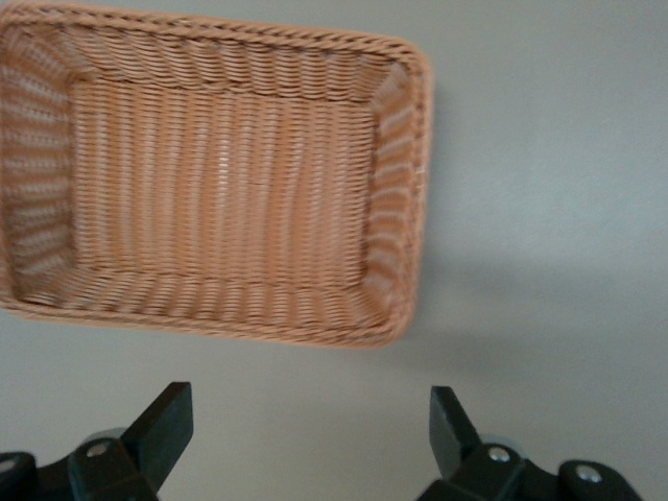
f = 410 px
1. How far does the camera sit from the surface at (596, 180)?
384mm
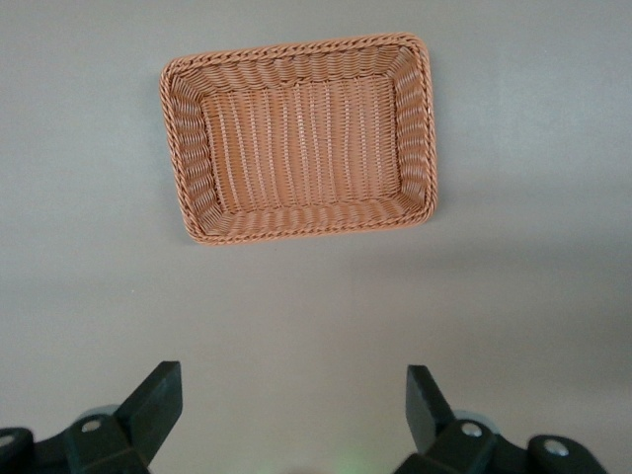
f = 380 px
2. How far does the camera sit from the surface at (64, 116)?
550mm
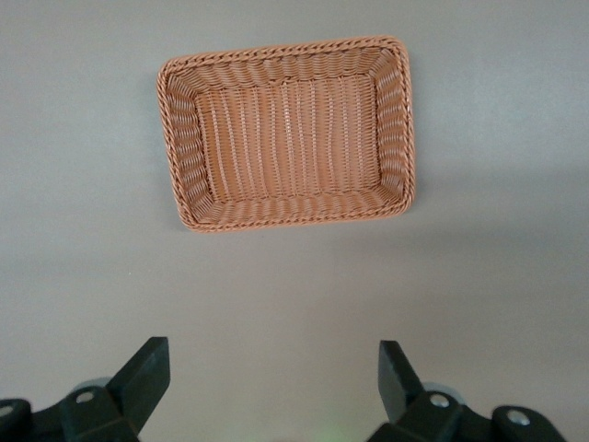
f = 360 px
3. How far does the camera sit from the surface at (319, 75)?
523mm
